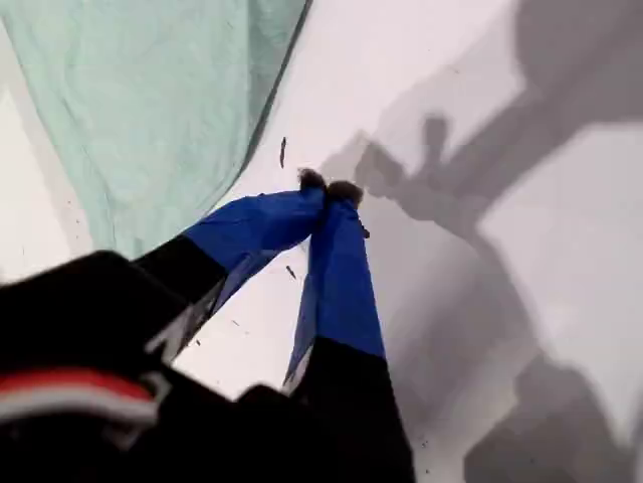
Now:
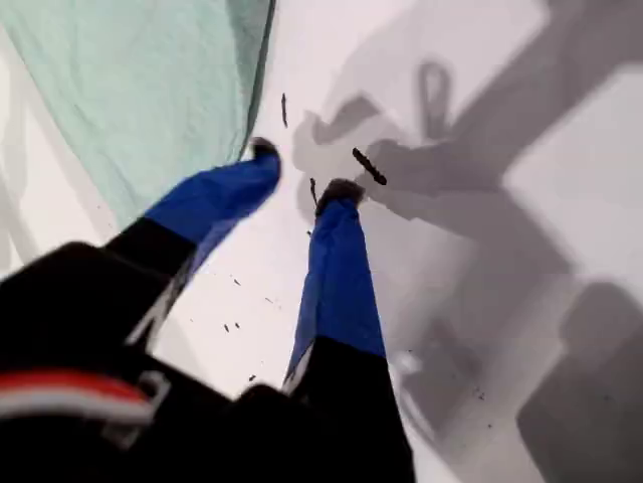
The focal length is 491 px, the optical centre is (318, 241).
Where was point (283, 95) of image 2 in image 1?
[284, 138]
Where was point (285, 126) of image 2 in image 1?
[282, 166]
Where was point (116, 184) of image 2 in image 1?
[93, 185]
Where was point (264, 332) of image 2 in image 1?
[227, 353]
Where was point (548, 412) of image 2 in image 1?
[485, 462]
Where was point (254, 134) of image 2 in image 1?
[249, 167]
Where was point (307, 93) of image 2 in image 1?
[308, 142]
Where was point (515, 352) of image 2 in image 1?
[464, 406]
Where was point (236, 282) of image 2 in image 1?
hidden
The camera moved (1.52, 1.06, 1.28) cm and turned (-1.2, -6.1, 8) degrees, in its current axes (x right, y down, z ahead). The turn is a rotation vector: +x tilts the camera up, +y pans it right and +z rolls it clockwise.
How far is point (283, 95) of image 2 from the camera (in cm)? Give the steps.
In image 1: (284, 138)
Lens distortion: small
Corrected for the turn = (284, 138) rotated by (1.2, 6.1, -8) degrees = (321, 130)
Parallax in x = 321 - 283 = 38 px
Pixels from centre = 321 - 318 = 3 px
Depth = (focal length * move right - pixels from centre * move ahead) / parallax = (491 * 1.52 - 3 * 1.28) / 38 = (746.32 - 3.84) / 38 = 742.48 / 38 = 19.5 cm
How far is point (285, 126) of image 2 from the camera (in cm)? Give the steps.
In image 1: (282, 166)
Lens distortion: small
Corrected for the turn = (282, 166) rotated by (1.2, 6.1, -8) degrees = (323, 158)
Parallax in x = 323 - 285 = 38 px
Pixels from centre = 323 - 318 = 5 px
Depth = (focal length * move right - pixels from centre * move ahead) / parallax = (491 * 1.52 - 5 * 1.28) / 38 = (746.32 - 6.4) / 38 = 739.92 / 38 = 19.5 cm
